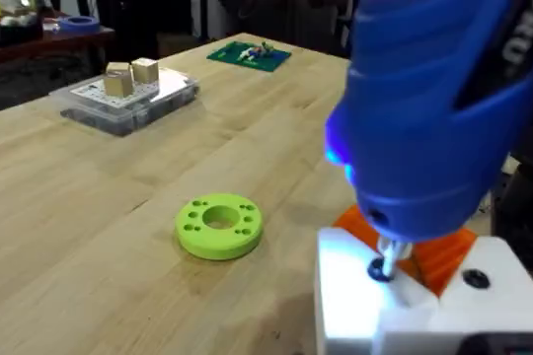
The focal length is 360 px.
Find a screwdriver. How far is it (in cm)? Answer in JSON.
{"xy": [434, 108], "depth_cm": 9.8}
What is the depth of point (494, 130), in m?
0.101
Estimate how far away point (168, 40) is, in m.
2.200
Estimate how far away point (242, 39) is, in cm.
98.6
